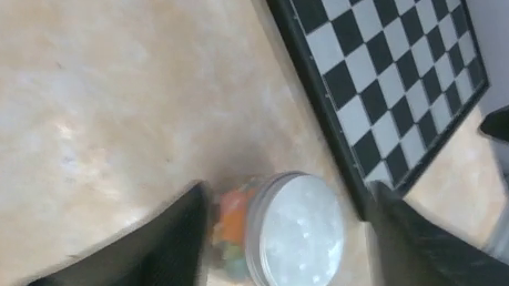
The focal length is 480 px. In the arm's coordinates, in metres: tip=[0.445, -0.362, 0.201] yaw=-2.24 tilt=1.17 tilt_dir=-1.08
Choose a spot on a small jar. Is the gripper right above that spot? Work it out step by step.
Small jar: at (276, 238)
Spot straight below the gripper: (72, 194)
Offset right in the image ≈ 0.102 m
Offset up in the image ≈ -0.027 m
Image right, in the arm's axes = (cos(yaw), sin(yaw)) = (cos(-2.24), sin(-2.24)) = (-0.620, -0.784)
Image up, in the arm's axes = (-sin(yaw), cos(yaw)) = (0.784, -0.620)
Move = offset right × image right + offset up × image up = 0.102 × (-0.620, -0.784) + (-0.027) × (0.784, -0.620) = (-0.084, -0.063) m
Goal = tip + move = (0.445, -0.362) + (-0.084, -0.063) = (0.361, -0.425) m
Distance to move = √((-0.084)² + (-0.063)²) = 0.105 m
Lined up (within 0.02 m)? 0.105 ≥ 0.02, so no
